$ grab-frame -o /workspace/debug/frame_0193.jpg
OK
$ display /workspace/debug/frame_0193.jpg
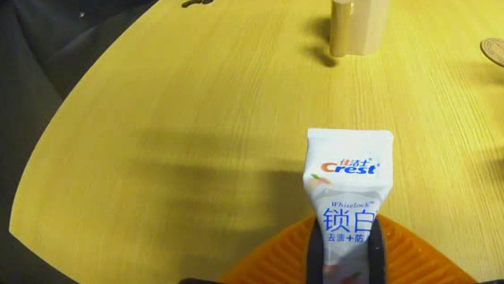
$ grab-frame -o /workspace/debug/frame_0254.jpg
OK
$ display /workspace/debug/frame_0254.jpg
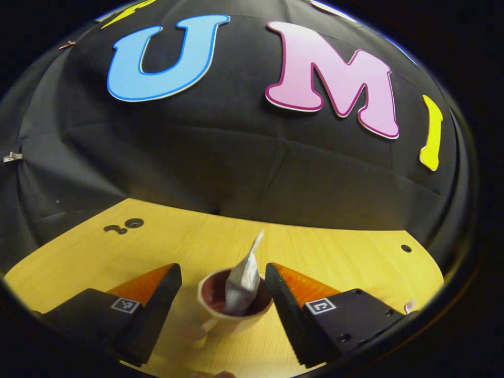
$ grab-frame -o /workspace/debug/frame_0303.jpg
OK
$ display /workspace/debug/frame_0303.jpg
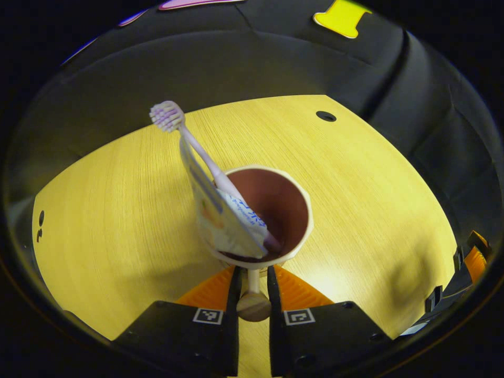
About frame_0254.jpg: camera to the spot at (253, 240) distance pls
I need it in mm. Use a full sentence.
The distance between the lens and the spot at (253, 240) is 355 millimetres.
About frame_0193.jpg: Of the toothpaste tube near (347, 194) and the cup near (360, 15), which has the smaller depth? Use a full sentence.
Checking the toothpaste tube near (347, 194) against the cup near (360, 15), the one with less depth is the toothpaste tube.
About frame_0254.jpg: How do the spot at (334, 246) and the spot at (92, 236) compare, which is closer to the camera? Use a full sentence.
Weighing the spot at (334, 246) against the spot at (92, 236) for camera distance, the nearer is the spot at (92, 236).
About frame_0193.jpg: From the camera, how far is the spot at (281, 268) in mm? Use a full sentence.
From where the picture was taken, the spot at (281, 268) is about 102 millimetres away.
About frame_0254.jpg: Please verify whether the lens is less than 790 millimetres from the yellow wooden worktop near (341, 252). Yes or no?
yes
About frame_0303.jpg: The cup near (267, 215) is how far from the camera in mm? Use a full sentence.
The z-distance from the camera to the cup near (267, 215) is 169 millimetres.
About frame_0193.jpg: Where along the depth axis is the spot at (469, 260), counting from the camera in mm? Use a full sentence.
Seen from the camera, the spot at (469, 260) lies at a depth of 175 millimetres.
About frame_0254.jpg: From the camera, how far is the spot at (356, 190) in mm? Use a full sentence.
The camera sees the spot at (356, 190) at a depth of 359 millimetres.
